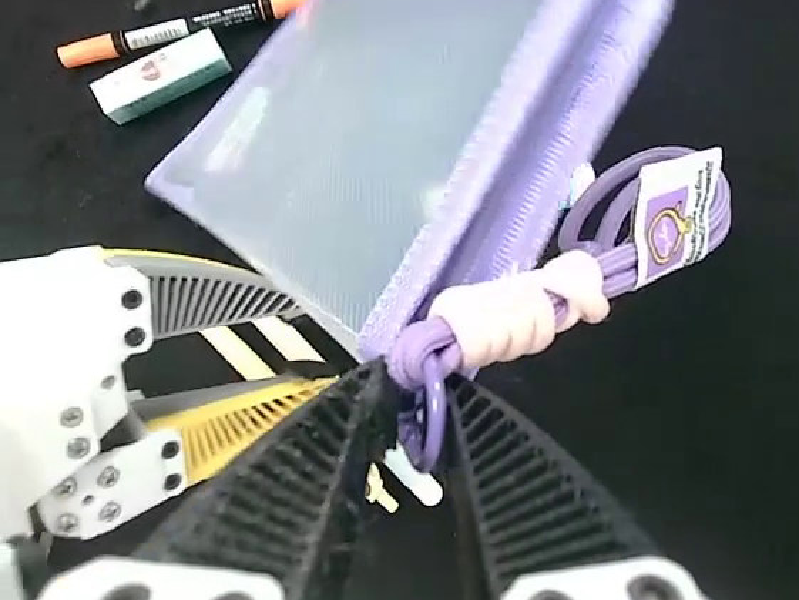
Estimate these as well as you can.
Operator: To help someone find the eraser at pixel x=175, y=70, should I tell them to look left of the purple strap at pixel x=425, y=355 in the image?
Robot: Yes.
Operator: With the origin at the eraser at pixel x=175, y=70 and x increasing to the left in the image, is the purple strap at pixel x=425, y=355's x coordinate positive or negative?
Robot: Negative.
